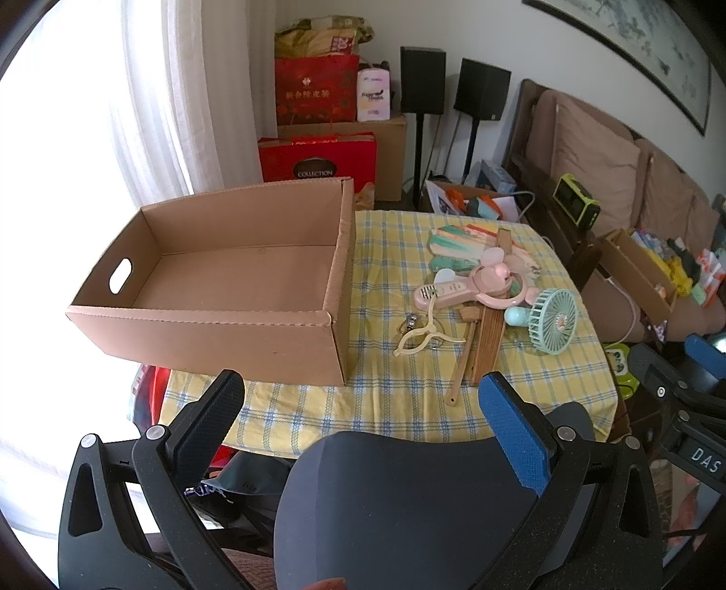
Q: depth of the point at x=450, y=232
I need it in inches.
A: About 18.3 in.
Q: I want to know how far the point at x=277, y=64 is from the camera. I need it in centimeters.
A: Roughly 54.1 cm.
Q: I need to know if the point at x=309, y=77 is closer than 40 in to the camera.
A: Yes.
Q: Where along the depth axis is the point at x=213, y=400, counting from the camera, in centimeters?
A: Approximately 8.1 cm.
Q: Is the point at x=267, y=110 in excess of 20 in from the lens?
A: Yes.
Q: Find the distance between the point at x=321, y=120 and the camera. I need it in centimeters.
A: I'd say 67.5 cm.
